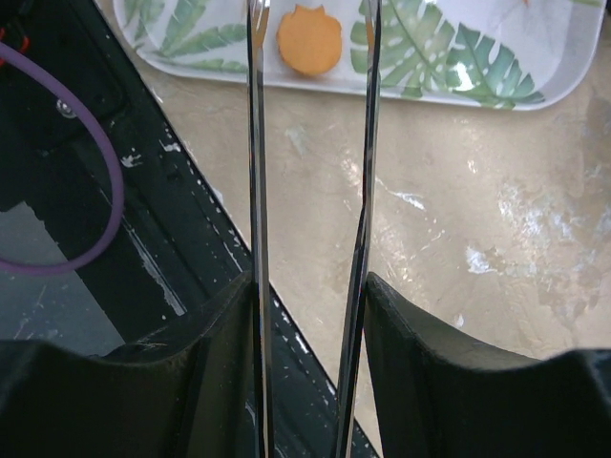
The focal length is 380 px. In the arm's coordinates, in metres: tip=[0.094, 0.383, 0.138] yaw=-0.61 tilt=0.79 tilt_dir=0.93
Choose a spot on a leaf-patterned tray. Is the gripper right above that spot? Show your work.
Leaf-patterned tray: pixel (510, 54)
Going straight down, the gripper lands at: (305, 244)
Gap right in the picture ≈ 0.138 m
Gap up in the picture ≈ 0.131 m
Picture right, in the arm's axes = (cos(yaw), sin(yaw)) = (cos(-0.61), sin(-0.61)) = (0.820, -0.573)
Picture up, in the arm's axes = (-sin(yaw), cos(yaw)) = (0.573, 0.820)
Move = gap right × picture right + gap up × picture up = 0.138 × (0.820, -0.573) + 0.131 × (0.573, 0.820) = (0.188, 0.028) m
New position = tip + move = (0.094, 0.383) + (0.188, 0.028) = (0.282, 0.411) m
Distance to move = √(0.188² + 0.028²) = 0.190 m
Lined up (within 0.02 m)? 0.190 ≥ 0.02, so no
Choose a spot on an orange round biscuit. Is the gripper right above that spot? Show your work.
Orange round biscuit: pixel (308, 35)
Going straight down, the gripper lands at: (305, 244)
Gap right in the picture ≈ 0.001 m
Gap up in the picture ≈ 0.133 m
Picture right, in the arm's axes = (cos(yaw), sin(yaw)) = (cos(-0.61), sin(-0.61)) = (0.820, -0.573)
Picture up, in the arm's axes = (-sin(yaw), cos(yaw)) = (0.573, 0.820)
Move = gap right × picture right + gap up × picture up = 0.001 × (0.820, -0.573) + 0.133 × (0.573, 0.820) = (0.077, 0.108) m
New position = tip + move = (0.094, 0.383) + (0.077, 0.108) = (0.171, 0.491) m
Distance to move = √(0.077² + 0.108²) = 0.133 m
Lined up (within 0.02 m)? 0.133 ≥ 0.02, so no
